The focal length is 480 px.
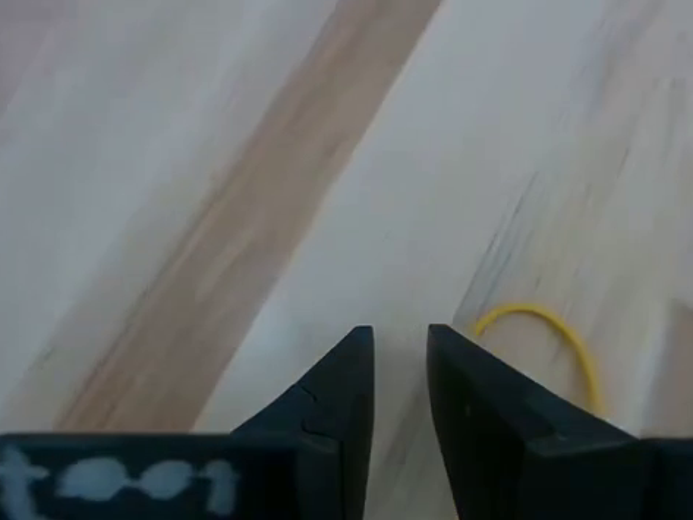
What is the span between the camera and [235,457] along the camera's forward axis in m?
0.035

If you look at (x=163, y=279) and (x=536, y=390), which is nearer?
(x=536, y=390)

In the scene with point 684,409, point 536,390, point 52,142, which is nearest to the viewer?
point 536,390

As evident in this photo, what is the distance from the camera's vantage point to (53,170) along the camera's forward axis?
131mm

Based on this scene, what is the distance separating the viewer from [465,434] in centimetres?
7.8

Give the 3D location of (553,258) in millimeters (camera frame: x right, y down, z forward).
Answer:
(53, 0, 120)

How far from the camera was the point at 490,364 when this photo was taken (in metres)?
0.083

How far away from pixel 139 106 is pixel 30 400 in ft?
0.269

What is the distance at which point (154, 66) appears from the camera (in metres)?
0.137

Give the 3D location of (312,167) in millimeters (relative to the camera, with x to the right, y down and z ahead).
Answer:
(-9, -25, 129)

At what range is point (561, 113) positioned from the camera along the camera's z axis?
0.129 meters

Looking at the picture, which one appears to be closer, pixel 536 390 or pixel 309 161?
pixel 536 390

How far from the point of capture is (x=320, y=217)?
12.5 centimetres

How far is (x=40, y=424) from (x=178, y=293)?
45 millimetres

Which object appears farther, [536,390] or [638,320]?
[638,320]

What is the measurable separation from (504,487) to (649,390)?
0.071 meters

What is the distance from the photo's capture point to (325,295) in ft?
0.396

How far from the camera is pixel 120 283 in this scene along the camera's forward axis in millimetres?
124

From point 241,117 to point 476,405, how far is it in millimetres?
99

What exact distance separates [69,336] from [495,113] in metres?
0.127

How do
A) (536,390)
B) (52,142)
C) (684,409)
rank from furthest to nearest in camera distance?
(52,142) > (684,409) > (536,390)

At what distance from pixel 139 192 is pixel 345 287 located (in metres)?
0.061

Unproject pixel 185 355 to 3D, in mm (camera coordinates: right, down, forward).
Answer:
(-40, 24, 119)
